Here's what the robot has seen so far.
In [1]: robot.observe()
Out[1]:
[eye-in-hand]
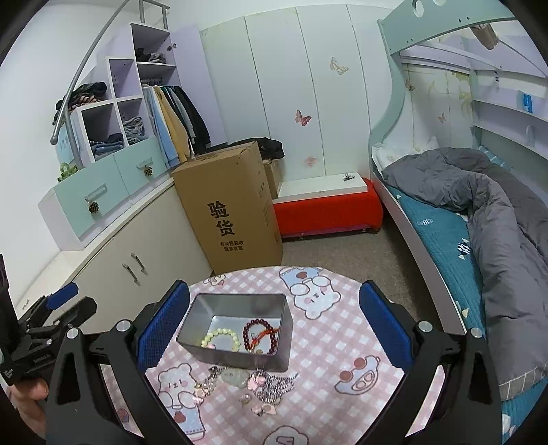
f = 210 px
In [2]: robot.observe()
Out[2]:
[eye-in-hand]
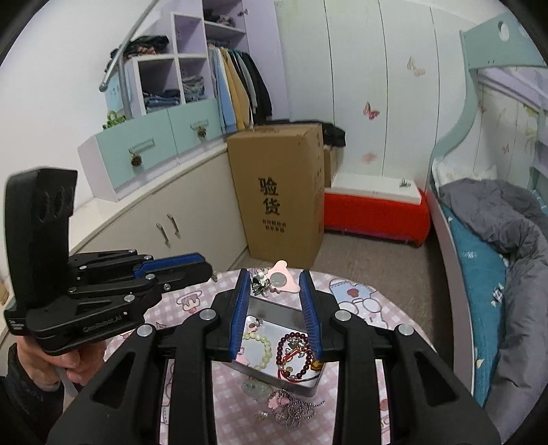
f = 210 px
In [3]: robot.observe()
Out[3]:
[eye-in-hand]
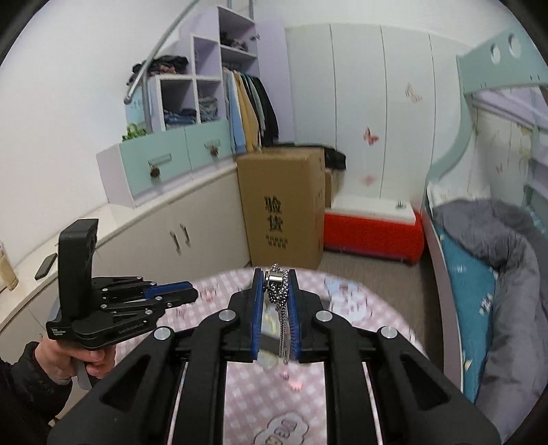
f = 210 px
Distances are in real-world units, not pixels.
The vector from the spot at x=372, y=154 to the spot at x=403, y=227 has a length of 24 inches.
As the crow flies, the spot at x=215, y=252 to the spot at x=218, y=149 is 24 inches.
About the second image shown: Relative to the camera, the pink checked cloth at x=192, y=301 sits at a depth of 14 inches.
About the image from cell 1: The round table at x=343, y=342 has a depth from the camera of 10 inches.
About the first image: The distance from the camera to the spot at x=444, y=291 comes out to 22 inches.
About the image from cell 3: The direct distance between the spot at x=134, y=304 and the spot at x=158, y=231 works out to 29 inches.
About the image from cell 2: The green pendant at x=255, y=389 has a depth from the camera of 8 inches.
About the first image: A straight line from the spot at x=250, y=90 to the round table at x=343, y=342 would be 65 inches long.
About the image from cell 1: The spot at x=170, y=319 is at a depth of 3 inches.
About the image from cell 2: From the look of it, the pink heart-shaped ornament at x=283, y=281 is 5 inches from the camera.
